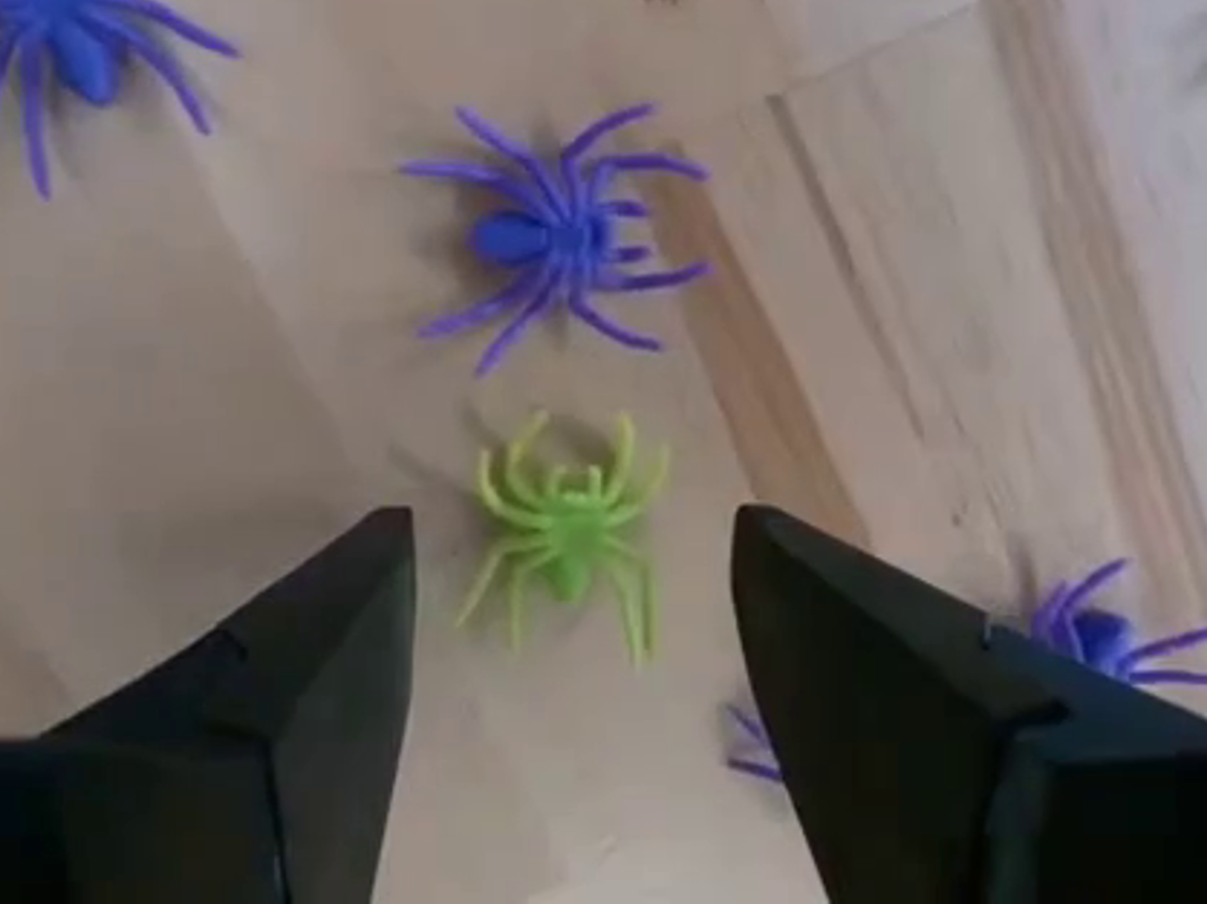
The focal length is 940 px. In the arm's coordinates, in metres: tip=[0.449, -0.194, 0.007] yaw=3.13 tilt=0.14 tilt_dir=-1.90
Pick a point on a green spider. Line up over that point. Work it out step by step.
Green spider: pixel (561, 544)
Going straight down, the gripper lands at: (582, 516)
Offset right in the image ~ -0.003 m
Offset up in the image ~ -0.003 m
Image right, in the arm's axes = (cos(yaw), sin(yaw)) = (cos(3.13), sin(3.13)) = (-1.000, 0.012)
Image up, in the arm's axes = (-sin(yaw), cos(yaw)) = (-0.012, -1.000)
Move = offset right * image right + offset up * image up = -0.003 * (-1.000, 0.012) + (-0.003) * (-0.012, -1.000) = (0.003, 0.003) m
Target = tip + move = (0.449, -0.194) + (0.003, 0.003) = (0.452, -0.191) m
Distance to move = sqrt(0.003**2 + 0.003**2) = 0.004 m
Lined up before the move (within 0.02 m)? 0.004 < 0.02, so yes
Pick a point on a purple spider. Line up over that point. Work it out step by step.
Purple spider: pixel (41, 4)
Going straight down, the gripper lands at: (582, 516)
Offset right in the image ~ -0.058 m
Offset up in the image ~ 0.059 m
Image right, in the arm's axes = (cos(yaw), sin(yaw)) = (cos(3.13), sin(3.13)) = (-1.000, 0.012)
Image up, in the arm's axes = (-sin(yaw), cos(yaw)) = (-0.012, -1.000)
Move = offset right * image right + offset up * image up = -0.058 * (-1.000, 0.012) + 0.059 * (-0.012, -1.000) = (0.057, -0.060) m
Target = tip + move = (0.449, -0.194) + (0.057, -0.060) = (0.506, -0.254) m
Distance to move = sqrt(0.057**2 + (-0.060)**2) = 0.083 m
Lined up before the move (within 0.02 m)? 0.083 >= 0.02, so no
